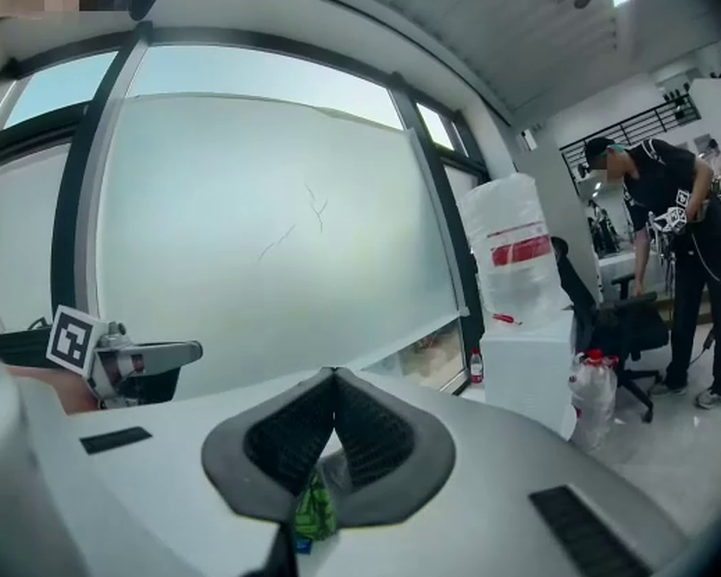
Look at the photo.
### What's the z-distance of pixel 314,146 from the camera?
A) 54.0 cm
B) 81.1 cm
B) 81.1 cm

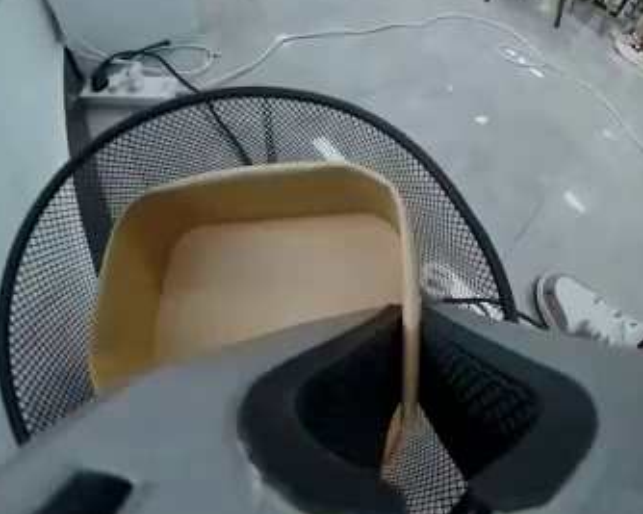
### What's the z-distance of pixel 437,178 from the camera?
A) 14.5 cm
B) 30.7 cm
A) 14.5 cm

